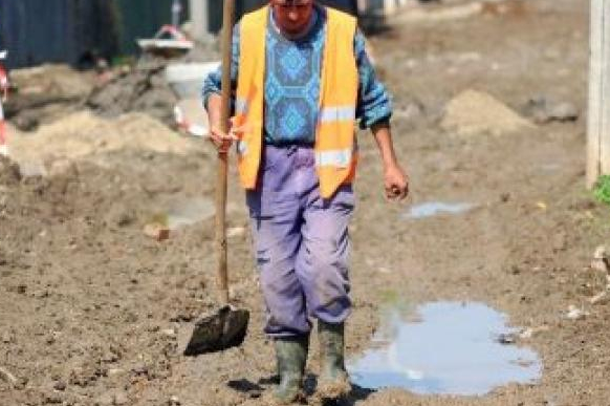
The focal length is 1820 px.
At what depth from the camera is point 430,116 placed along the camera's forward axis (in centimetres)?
2135

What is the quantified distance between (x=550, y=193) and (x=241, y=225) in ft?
9.02

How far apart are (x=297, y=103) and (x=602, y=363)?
205 cm

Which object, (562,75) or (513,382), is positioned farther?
(562,75)

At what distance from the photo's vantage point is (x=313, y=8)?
309 inches

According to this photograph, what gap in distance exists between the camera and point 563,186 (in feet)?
48.9

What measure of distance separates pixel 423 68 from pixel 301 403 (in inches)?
929

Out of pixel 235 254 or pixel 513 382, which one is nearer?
pixel 513 382

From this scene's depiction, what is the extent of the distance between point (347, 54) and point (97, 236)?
5.22m

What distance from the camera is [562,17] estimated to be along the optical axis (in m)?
51.6

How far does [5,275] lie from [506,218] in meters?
4.47

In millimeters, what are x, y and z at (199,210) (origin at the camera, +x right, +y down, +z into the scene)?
(-843, 59, 14577)

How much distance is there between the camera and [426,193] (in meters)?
15.6

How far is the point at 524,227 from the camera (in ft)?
43.3

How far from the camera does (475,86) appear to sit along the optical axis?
26615mm

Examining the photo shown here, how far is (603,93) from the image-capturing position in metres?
13.7

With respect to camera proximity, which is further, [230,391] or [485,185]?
[485,185]

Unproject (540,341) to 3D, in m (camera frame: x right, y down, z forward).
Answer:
(1.23, 0.72, 9.46)

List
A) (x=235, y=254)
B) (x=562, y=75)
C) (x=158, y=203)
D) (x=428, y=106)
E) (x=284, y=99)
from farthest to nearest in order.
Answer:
(x=562, y=75), (x=428, y=106), (x=158, y=203), (x=235, y=254), (x=284, y=99)

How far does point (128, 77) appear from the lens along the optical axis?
2118 centimetres

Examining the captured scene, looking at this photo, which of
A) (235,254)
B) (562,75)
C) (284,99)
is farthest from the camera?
(562,75)

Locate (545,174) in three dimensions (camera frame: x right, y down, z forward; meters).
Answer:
(2.16, -0.25, 16.30)

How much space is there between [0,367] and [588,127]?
22.0 ft
